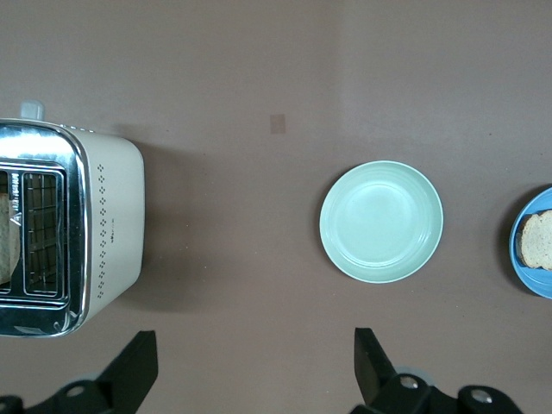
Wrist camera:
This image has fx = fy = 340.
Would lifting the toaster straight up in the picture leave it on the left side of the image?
yes
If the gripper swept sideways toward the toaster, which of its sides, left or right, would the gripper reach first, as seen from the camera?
right
